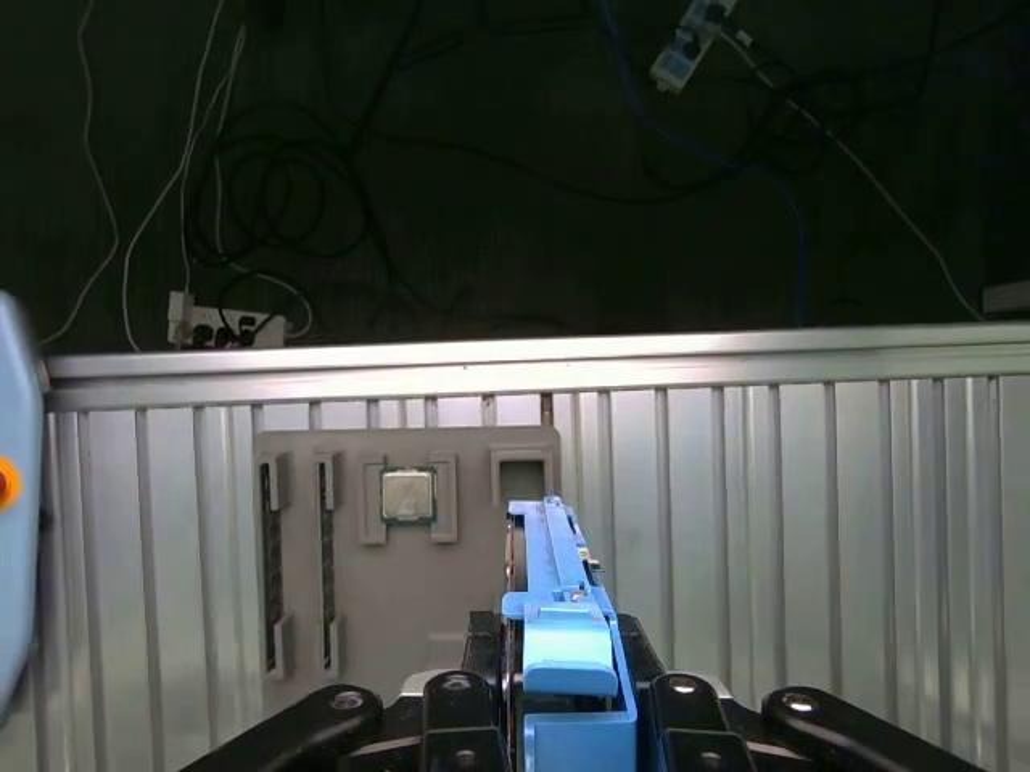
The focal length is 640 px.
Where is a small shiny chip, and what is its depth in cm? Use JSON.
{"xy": [409, 489], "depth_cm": 41.8}
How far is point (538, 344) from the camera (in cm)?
43.9
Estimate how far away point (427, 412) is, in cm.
43.8
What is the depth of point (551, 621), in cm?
13.1
